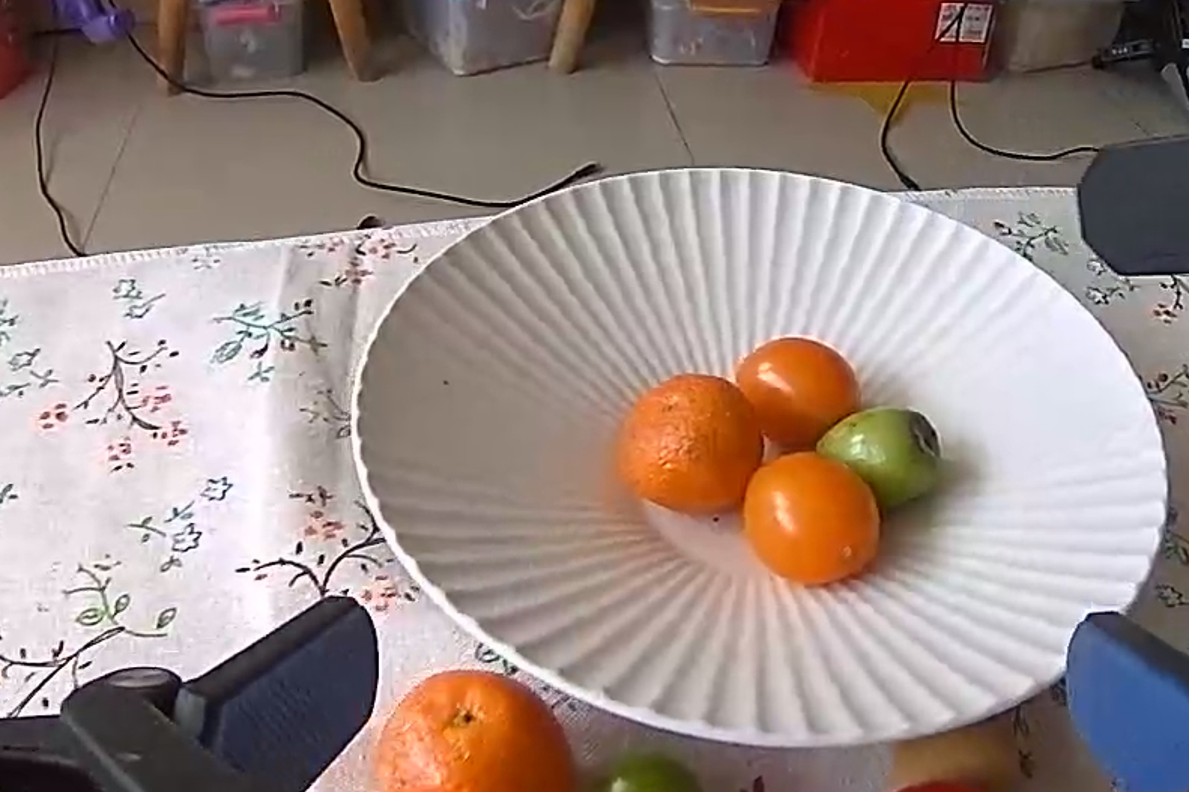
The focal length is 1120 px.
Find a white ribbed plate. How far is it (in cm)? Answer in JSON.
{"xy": [501, 370], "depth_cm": 30.2}
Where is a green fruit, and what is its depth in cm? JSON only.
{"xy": [886, 445], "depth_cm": 28.2}
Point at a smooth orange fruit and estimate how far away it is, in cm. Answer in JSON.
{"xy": [468, 758], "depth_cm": 20.4}
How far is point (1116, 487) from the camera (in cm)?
27.1
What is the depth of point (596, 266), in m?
0.335
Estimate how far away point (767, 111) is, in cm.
118.5
